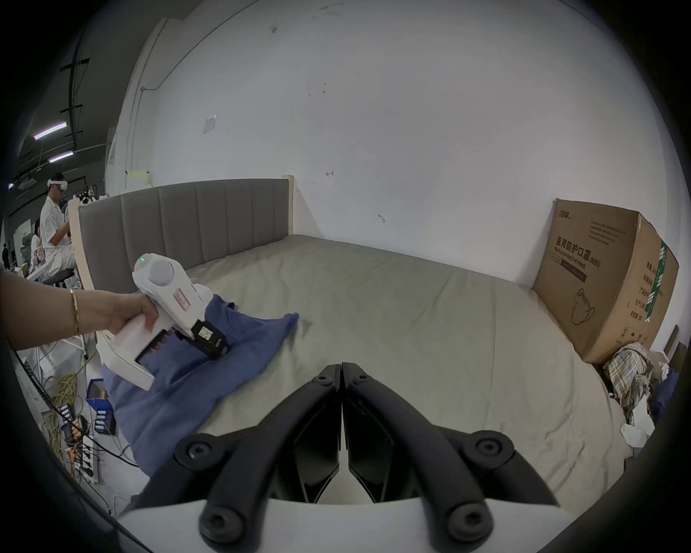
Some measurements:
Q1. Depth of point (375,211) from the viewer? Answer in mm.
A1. 1059 mm

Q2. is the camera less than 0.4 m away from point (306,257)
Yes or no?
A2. no

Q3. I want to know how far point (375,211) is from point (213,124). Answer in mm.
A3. 1781 mm

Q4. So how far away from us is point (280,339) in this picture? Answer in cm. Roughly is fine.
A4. 40 cm

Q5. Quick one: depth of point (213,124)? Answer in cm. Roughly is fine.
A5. 130 cm

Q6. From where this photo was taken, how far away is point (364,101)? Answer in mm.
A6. 841 mm

